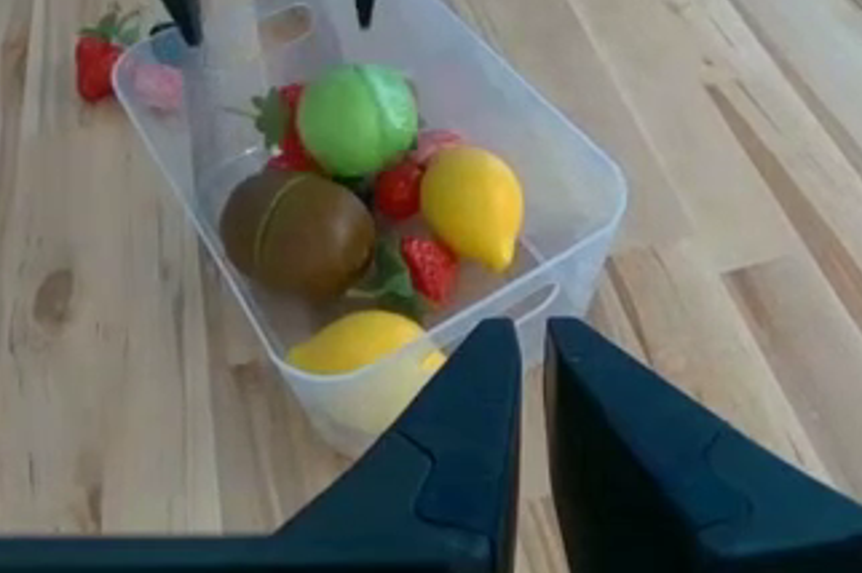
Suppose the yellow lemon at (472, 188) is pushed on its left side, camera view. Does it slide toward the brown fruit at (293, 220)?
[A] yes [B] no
[B]
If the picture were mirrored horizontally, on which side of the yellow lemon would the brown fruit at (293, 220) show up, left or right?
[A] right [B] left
[A]
